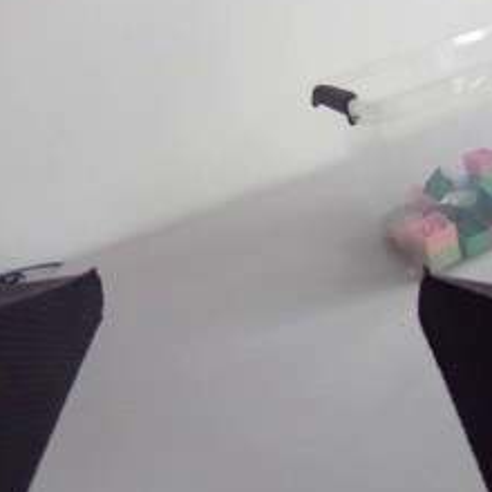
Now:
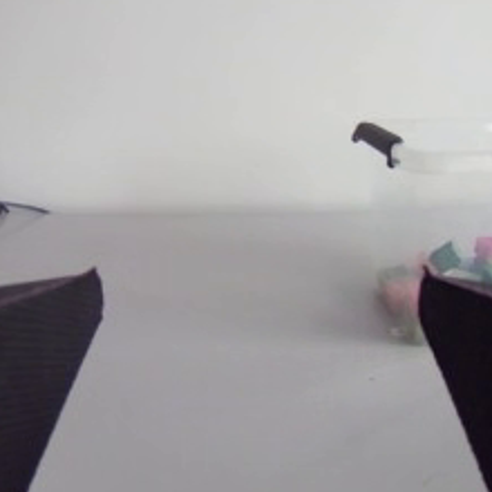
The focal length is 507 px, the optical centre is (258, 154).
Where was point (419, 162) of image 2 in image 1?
[377, 112]
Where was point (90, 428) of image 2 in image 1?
[162, 455]
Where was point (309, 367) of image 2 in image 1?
[342, 331]
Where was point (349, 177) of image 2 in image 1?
[324, 136]
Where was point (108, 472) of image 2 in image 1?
[190, 490]
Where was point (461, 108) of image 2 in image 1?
[413, 31]
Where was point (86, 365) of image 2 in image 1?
[140, 398]
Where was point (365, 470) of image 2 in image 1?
[420, 413]
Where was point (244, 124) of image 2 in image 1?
[213, 116]
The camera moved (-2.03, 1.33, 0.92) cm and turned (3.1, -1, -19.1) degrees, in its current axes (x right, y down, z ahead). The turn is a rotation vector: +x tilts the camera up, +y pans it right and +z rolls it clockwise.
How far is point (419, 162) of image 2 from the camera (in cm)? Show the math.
Match in image 1: (377, 112)
Lens distortion: too large to triangulate
Estimated depth ≈ 35.6 cm
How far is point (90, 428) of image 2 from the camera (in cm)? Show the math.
Match in image 1: (162, 455)
Lens distortion: too large to triangulate
Estimated depth ≈ 31.1 cm
